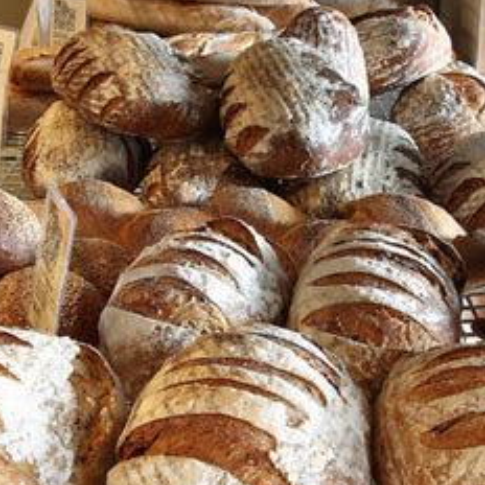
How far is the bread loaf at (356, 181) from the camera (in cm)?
165.1
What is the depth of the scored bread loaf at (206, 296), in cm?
105.8
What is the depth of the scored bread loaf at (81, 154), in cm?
175.6
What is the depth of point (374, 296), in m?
1.034
